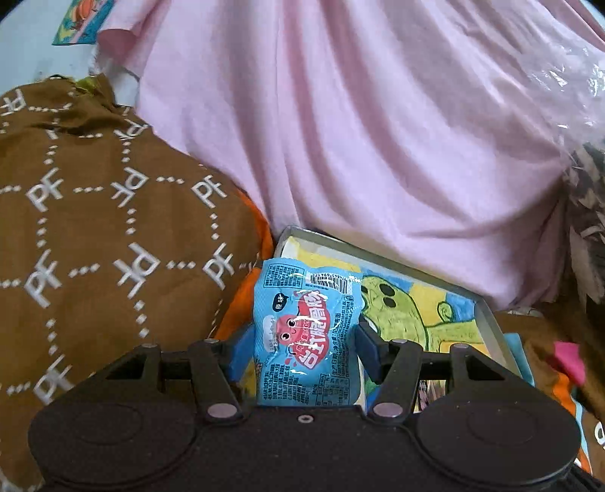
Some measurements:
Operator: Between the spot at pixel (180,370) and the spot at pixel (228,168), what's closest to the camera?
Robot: spot at pixel (180,370)
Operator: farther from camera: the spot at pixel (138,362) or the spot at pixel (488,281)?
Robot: spot at pixel (488,281)
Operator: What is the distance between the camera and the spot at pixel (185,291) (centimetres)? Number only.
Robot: 18.8
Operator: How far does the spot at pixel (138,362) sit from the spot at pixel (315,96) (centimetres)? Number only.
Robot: 35.2
